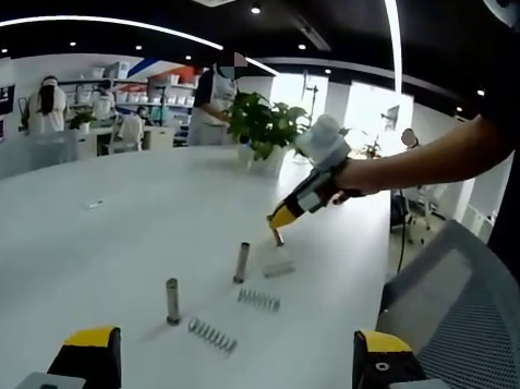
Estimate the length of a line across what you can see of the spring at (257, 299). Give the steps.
Real size ≈ 5.3 cm
Opposite edges: (239, 294), (279, 305)
Size in the image = √((279 - 239)² + (305 - 294)²) = 41 px
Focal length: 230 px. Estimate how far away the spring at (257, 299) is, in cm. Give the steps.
Distance from the camera = focal length · real size / size in the image = 230 · 5.3 / 41 = 29.7 cm
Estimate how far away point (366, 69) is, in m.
3.625
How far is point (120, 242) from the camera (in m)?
0.346
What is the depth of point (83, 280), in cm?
24.8
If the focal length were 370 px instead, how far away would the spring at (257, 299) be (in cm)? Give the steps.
Distance from the camera = focal length · real size / size in the image = 370 · 5.3 / 41 = 47.8 cm
